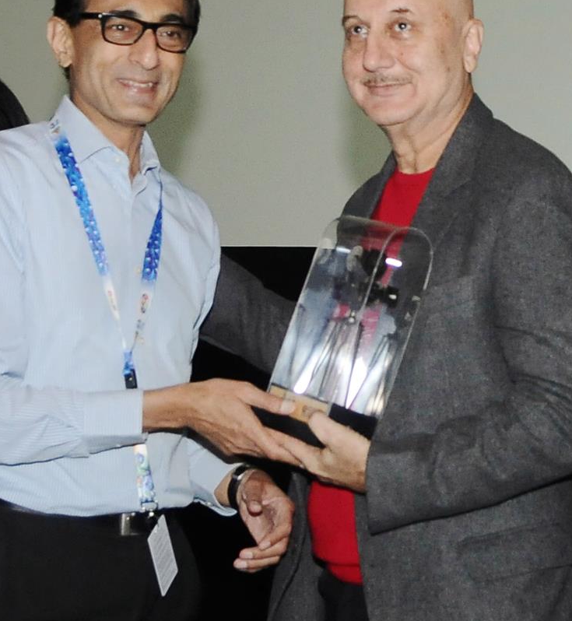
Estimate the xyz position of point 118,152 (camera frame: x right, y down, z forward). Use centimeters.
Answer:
(-29, -28, 212)

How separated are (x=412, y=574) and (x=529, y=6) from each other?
205 cm

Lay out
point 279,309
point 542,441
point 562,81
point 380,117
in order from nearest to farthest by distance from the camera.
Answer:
point 542,441 < point 380,117 < point 279,309 < point 562,81

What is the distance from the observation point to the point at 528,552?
184 cm

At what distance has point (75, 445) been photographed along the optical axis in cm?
187

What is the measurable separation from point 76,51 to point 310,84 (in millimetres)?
1569

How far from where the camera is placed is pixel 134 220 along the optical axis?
2112 mm

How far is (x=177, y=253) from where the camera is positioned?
2.20 meters

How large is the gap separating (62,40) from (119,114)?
7.8 inches

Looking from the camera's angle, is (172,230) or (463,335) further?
(172,230)

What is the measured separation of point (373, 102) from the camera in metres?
2.06

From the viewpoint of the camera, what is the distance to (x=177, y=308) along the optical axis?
2.12 meters

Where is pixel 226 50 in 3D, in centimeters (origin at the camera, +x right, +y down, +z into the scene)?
(-18, -80, 370)

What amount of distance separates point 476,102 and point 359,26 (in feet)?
0.79

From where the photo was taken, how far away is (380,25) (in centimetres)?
204

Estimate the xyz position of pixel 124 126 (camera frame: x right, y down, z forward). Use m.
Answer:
(-0.29, -0.33, 2.15)

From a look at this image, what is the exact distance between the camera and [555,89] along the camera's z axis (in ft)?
11.2

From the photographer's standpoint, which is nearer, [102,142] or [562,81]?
[102,142]

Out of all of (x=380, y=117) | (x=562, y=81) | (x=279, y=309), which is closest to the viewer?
(x=380, y=117)

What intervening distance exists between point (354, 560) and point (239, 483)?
31 centimetres

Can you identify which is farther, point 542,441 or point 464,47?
point 464,47

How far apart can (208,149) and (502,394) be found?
2.10m

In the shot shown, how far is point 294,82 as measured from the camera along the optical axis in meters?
3.66
